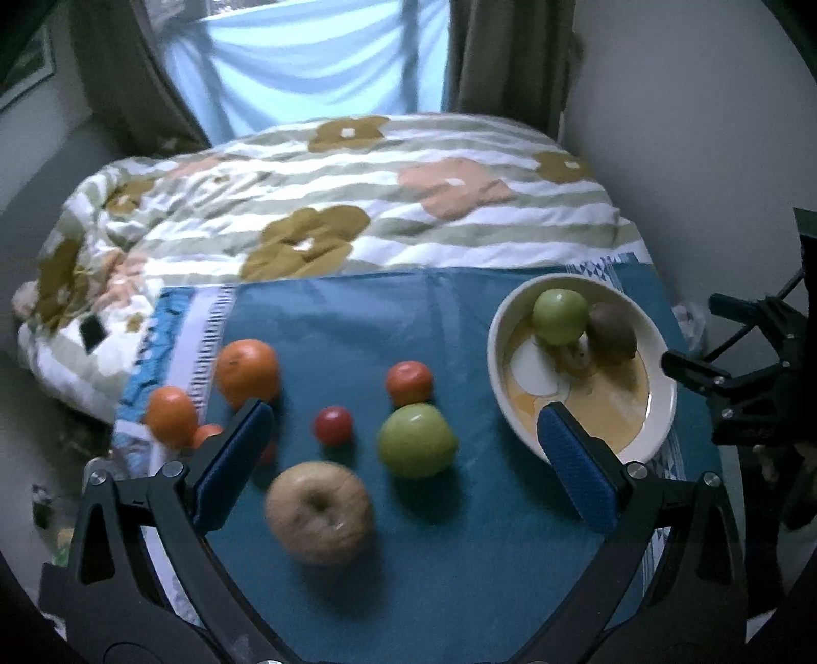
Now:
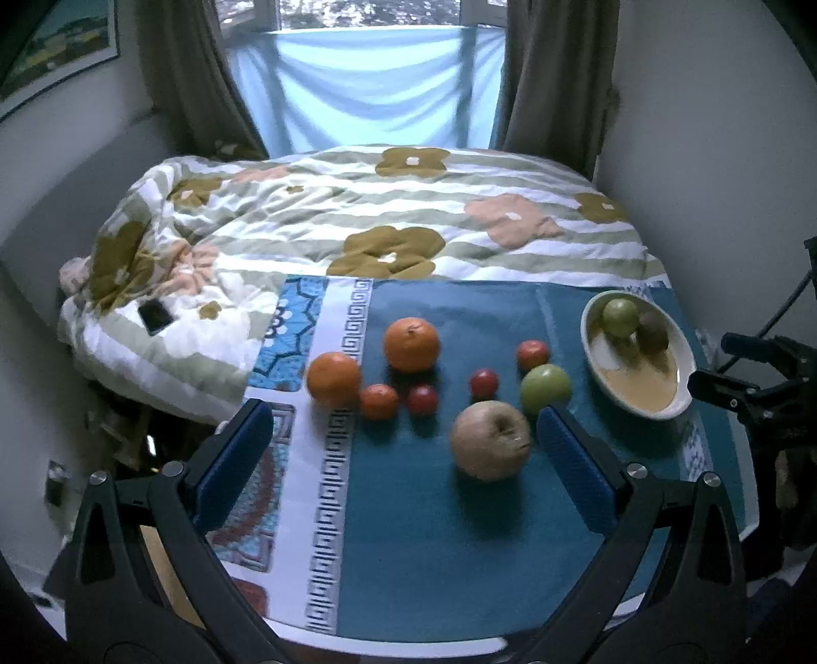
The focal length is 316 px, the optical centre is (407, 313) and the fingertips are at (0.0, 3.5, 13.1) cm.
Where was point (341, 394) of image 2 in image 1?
[178, 435]
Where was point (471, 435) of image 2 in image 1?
[275, 516]
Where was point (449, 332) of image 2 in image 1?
[306, 350]
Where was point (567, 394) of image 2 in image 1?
[449, 446]
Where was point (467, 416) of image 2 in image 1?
[282, 485]
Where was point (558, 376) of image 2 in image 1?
[433, 423]
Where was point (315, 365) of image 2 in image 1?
[149, 403]
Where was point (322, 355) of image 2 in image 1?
[157, 392]
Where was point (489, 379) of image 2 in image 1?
[338, 422]
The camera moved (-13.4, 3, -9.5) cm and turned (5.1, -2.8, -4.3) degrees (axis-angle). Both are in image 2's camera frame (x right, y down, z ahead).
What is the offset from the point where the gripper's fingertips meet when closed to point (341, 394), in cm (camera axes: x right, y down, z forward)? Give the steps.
Same point in image 1: (178, 435)
Lens distortion: too large to triangulate
Depth by eye ≈ 29.6 cm
Right of the camera ≈ -6.4 cm
Down from the camera ≈ 7.9 cm
From the fingertips = (right, down, depth) - fingertips = (-6.4, 7.9, 29.6) - (0.0, 3.5, 13.1) = (-6.4, 4.4, 16.5) cm
Is that point where the fingertips would close? no
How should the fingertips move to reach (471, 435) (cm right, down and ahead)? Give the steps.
Same point in image 1: (275, 516)
Lens distortion: too large to triangulate
Depth by eye ≈ 23.9 cm
Right of the camera ≈ 5.2 cm
Down from the camera ≈ 9.9 cm
From the fingertips = (right, down, depth) - fingertips = (5.2, 9.9, 23.9) - (0.0, 3.5, 13.1) = (5.2, 6.4, 10.8) cm
Is that point where the fingertips would close? no
